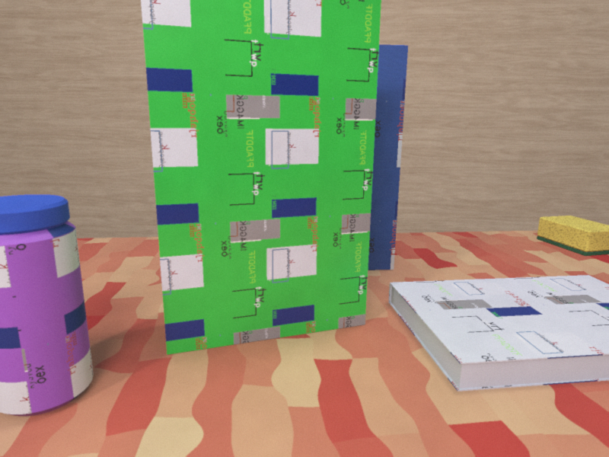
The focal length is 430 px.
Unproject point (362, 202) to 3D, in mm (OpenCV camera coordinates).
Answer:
(52, -23, 383)

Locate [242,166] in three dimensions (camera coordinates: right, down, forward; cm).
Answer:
(-4.9, -4.9, 34.1)

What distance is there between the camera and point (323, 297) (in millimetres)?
393

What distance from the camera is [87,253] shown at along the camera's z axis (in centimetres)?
62.4

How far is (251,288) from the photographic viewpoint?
368 millimetres

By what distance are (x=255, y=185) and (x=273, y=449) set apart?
190 mm

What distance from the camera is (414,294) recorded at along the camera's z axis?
431mm

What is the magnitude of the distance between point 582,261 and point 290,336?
1.529 ft

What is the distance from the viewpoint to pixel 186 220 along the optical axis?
0.337 m

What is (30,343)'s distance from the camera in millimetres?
267

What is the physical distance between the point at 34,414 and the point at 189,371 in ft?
0.336

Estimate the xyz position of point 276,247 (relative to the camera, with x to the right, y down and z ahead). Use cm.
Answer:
(-2.4, 1.6, 36.6)

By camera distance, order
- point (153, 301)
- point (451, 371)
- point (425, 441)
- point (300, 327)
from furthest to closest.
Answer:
point (153, 301), point (300, 327), point (451, 371), point (425, 441)

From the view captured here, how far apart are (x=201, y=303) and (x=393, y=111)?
1.057 feet

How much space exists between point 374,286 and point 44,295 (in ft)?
1.133

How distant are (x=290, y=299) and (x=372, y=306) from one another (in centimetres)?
11.4

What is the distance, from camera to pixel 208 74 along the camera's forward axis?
1.041 ft

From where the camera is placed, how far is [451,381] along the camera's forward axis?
1.064 ft

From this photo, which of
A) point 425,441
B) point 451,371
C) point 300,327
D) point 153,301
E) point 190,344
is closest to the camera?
point 425,441

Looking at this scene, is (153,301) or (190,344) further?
(153,301)

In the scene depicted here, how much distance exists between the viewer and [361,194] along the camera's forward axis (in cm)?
38.0

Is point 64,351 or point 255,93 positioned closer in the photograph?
point 64,351
